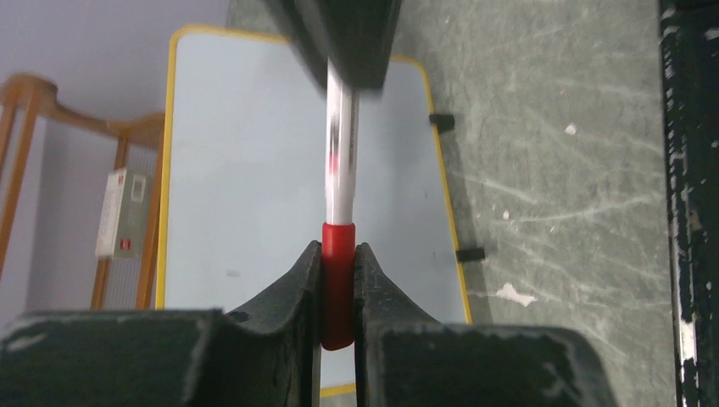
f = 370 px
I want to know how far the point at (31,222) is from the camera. ~50.4 cm
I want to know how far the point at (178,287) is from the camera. ~28.5 cm
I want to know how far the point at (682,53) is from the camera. ~32.7 cm
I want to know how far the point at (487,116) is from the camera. ~41.9 cm
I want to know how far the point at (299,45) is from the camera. ~11.6 cm
